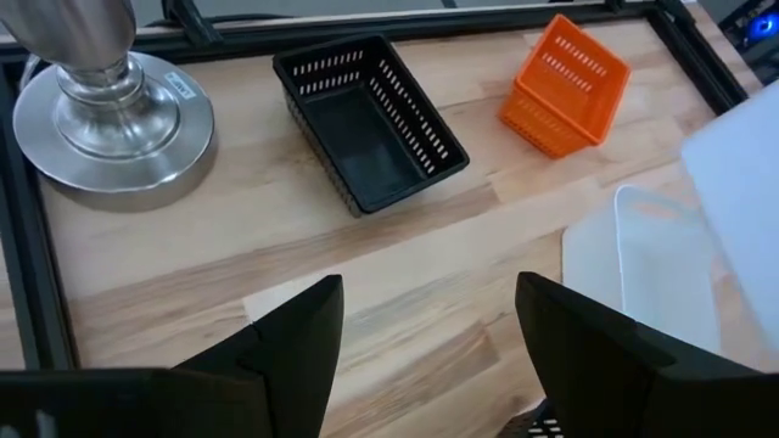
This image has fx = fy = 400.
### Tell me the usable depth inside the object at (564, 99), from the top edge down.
5.5 cm.

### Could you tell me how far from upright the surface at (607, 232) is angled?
8°.

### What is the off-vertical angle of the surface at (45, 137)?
85°.

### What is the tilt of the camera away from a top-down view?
29°.

